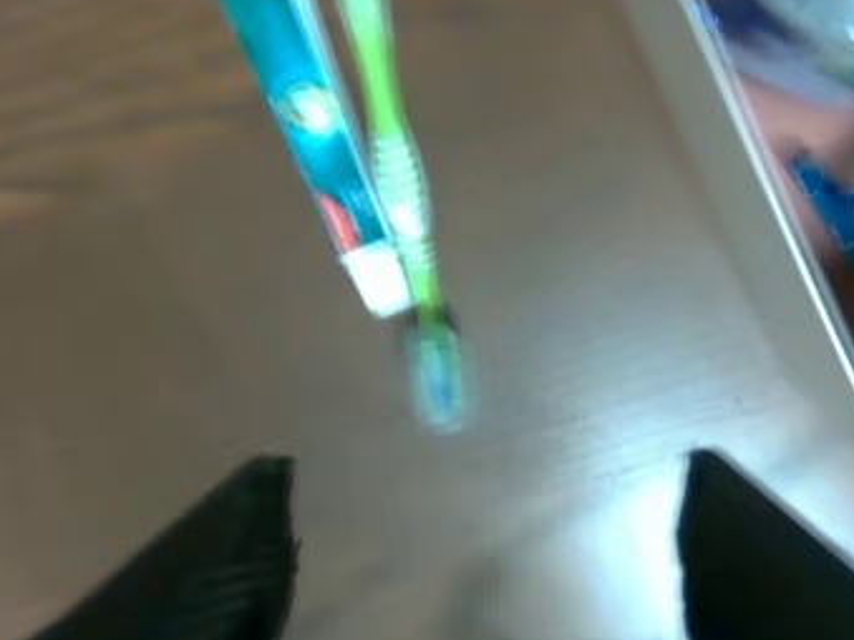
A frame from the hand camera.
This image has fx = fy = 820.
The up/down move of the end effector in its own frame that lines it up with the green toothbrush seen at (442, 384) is 12.8cm down.
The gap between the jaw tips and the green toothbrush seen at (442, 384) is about 22.2cm.
